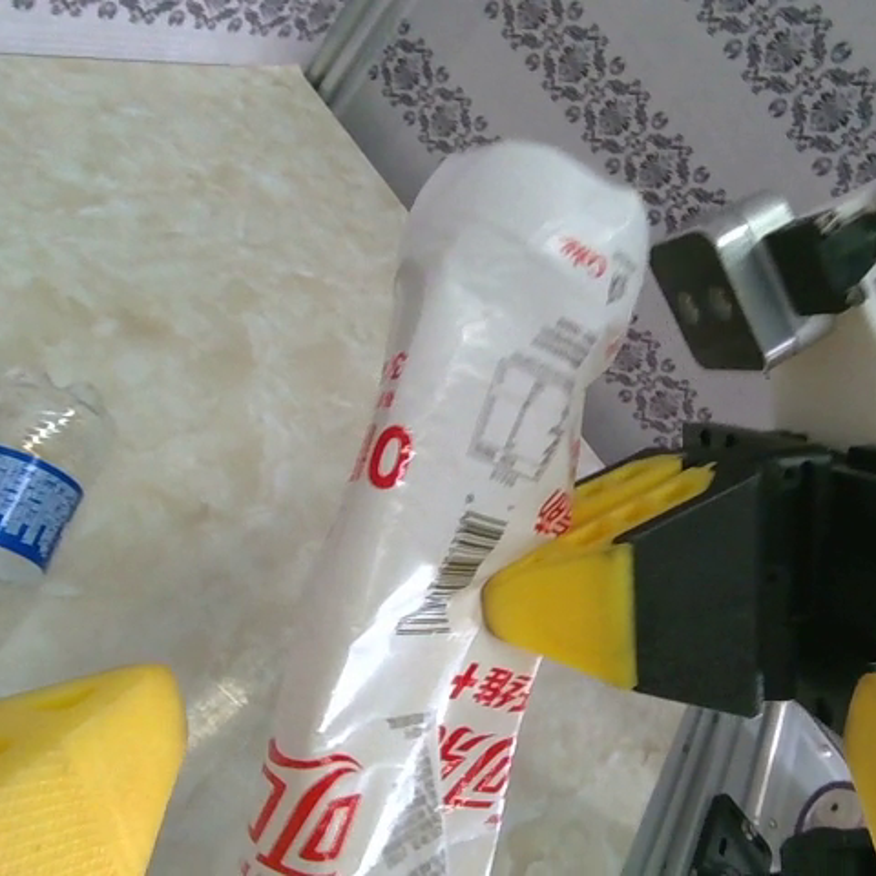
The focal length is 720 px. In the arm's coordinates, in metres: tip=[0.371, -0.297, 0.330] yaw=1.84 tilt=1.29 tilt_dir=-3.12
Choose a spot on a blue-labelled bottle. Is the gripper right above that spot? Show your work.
Blue-labelled bottle: pixel (20, 460)
Going straight down, the gripper lands at: (310, 801)
Offset right in the picture ~ -0.072 m
Offset up in the picture ~ 0.166 m
Picture right, in the arm's axes = (cos(yaw), sin(yaw)) = (cos(1.84), sin(1.84)) = (-0.266, 0.964)
Picture up, in the arm's axes = (-sin(yaw), cos(yaw)) = (-0.964, -0.266)
Move = offset right * picture right + offset up * picture up = -0.072 * (-0.266, 0.964) + 0.166 * (-0.964, -0.266) = (-0.141, -0.114) m
Target = tip + move = (0.371, -0.297) + (-0.141, -0.114) = (0.230, -0.411) m
Distance to move = sqrt((-0.141)**2 + (-0.114)**2) = 0.181 m
Lined up (within 0.02 m)? 0.181 >= 0.02, so no
